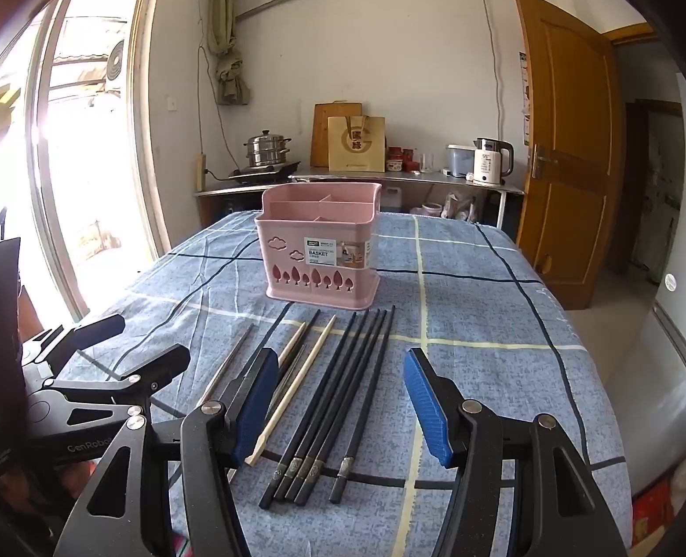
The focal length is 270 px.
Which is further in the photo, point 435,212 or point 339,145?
point 435,212

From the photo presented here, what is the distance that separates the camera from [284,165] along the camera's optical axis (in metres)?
1.447

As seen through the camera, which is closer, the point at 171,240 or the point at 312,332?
the point at 312,332

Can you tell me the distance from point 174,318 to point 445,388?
1.177 ft

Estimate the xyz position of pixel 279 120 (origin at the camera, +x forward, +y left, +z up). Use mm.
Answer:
(1604, 429, 1091)

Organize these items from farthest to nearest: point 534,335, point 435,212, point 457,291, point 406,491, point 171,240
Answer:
point 435,212, point 171,240, point 457,291, point 534,335, point 406,491

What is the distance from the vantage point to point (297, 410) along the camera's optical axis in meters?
0.209

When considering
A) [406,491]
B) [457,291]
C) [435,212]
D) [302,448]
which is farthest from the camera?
[435,212]

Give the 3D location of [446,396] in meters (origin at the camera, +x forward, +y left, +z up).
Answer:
(0.082, -0.036, -0.040)

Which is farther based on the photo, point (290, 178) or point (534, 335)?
point (290, 178)

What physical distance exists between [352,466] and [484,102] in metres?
1.886

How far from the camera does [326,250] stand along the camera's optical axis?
312 mm

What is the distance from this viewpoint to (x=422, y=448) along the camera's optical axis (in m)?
0.170

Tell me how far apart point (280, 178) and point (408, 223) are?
1.043 metres

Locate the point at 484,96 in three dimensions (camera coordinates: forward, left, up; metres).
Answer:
(1.242, -0.894, 1.155)

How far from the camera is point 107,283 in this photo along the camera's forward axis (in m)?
1.854

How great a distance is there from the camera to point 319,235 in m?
0.305

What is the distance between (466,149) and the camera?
1.252m

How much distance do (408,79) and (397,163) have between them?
1.954 ft

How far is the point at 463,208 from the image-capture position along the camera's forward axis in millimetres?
1502

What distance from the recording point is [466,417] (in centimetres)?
6.9

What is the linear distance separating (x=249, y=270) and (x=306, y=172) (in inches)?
44.31

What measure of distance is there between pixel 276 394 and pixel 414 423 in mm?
122
